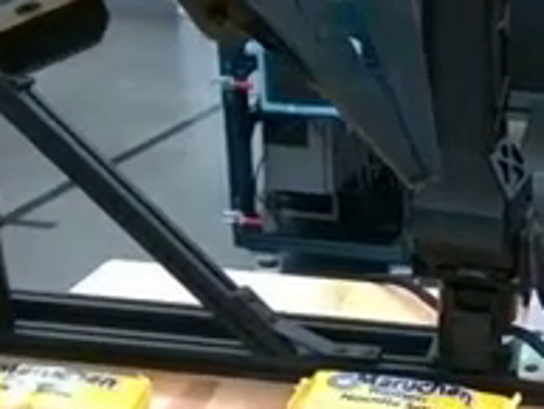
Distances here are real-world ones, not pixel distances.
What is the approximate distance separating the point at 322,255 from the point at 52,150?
2.235 metres

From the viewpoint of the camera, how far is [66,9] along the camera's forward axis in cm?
26.5

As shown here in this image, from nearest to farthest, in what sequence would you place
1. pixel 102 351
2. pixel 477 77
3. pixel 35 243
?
pixel 477 77 < pixel 102 351 < pixel 35 243

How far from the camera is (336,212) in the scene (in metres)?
2.870

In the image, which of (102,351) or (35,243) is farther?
(35,243)

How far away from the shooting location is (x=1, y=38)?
25.9 centimetres

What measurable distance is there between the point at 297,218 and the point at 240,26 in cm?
264.1

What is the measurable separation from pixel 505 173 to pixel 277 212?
7.714 ft

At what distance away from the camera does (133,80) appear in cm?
509.7

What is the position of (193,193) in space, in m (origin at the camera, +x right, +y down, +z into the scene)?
(-0.260, -0.033, 3.505)

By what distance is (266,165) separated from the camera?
9.385ft

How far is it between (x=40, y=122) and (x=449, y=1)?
0.278 m

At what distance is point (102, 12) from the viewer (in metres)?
0.275

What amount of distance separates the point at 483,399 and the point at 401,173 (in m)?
0.380

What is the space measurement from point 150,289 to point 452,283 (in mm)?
285

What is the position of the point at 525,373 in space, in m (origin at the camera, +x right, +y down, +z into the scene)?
(0.173, 0.116, 0.604)

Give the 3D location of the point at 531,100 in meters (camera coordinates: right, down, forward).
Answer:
(1.031, -0.427, 3.573)

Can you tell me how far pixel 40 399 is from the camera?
23.42 inches

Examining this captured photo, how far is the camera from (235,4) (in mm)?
247

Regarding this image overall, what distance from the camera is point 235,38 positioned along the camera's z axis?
262mm

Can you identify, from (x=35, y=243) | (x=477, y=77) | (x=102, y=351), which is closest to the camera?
(x=477, y=77)
